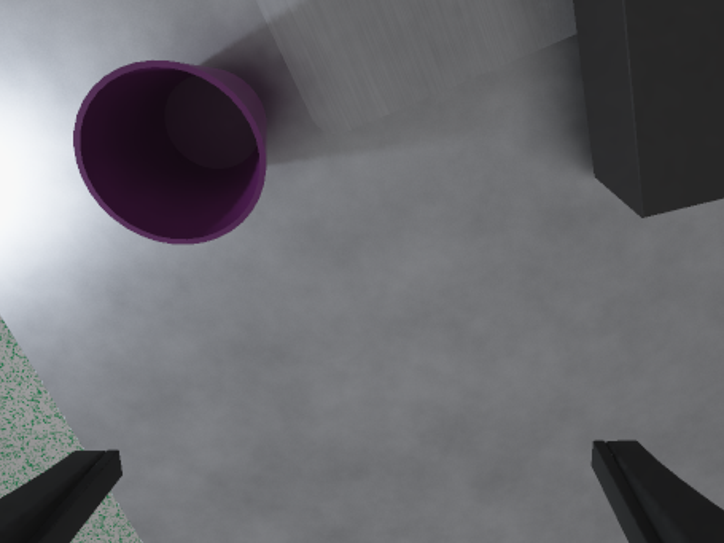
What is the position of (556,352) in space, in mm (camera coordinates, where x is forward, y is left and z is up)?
(463, -145, -61)

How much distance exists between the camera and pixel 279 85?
390 mm

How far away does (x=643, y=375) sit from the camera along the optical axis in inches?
18.49

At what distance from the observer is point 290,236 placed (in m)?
0.429

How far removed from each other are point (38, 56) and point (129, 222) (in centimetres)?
13.3

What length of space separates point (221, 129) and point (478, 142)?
159mm

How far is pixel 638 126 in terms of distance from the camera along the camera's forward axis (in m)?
0.311

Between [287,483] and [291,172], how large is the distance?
0.838ft

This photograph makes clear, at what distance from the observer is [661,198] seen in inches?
12.81

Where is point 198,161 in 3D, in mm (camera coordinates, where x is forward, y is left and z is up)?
(406, 101, 68)

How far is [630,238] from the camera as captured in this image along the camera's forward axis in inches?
16.72

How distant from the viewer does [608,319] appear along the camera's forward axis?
45.1 centimetres

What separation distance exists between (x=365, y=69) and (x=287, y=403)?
24.9 centimetres

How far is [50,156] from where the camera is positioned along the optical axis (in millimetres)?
411
